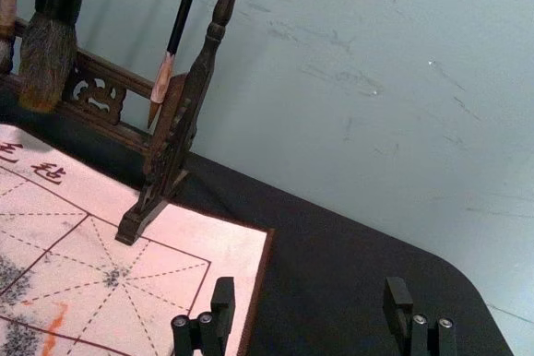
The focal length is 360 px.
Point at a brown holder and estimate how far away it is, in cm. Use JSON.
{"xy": [95, 103], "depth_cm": 29.0}
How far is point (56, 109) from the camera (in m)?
0.284
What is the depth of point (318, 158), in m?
0.422
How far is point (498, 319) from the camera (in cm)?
50.7
